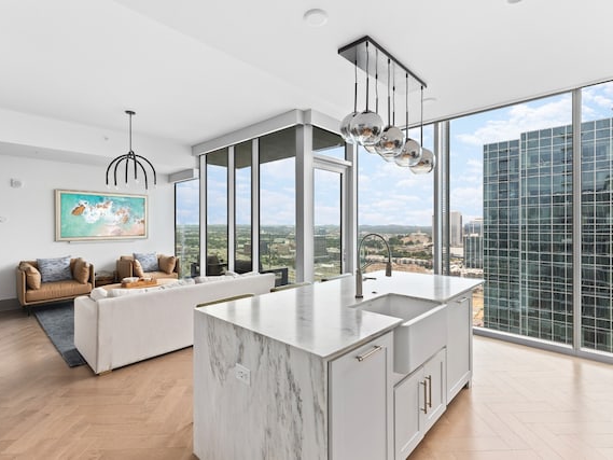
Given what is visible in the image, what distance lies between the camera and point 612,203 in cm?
311

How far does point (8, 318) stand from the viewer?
461cm

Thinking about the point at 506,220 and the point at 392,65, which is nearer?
the point at 392,65

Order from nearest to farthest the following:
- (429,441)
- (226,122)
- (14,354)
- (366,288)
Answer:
(429,441) < (366,288) < (14,354) < (226,122)

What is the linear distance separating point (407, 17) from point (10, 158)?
6.15m

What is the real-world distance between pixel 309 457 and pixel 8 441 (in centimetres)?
204

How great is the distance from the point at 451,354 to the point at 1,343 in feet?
15.4

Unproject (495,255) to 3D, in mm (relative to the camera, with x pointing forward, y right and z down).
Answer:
(3813, 2204, 303)

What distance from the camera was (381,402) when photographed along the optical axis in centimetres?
151

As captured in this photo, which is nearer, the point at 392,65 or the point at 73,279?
the point at 392,65

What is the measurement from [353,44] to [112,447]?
3.09 metres

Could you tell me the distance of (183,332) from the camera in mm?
3387

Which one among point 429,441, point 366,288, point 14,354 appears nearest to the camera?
point 429,441

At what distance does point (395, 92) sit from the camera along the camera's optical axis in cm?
330

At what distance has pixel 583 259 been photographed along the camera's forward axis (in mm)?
3277

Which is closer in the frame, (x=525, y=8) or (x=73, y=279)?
(x=525, y=8)

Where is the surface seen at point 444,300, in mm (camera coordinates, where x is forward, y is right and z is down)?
(2108, 893, 454)

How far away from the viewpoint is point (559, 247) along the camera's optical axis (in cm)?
340

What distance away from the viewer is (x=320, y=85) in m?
3.15

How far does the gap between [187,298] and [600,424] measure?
136 inches

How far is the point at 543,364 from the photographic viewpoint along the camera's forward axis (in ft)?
10.1

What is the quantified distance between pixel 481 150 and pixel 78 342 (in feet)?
16.0

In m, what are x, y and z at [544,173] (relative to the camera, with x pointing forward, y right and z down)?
(3.48, 2.53, -0.60)
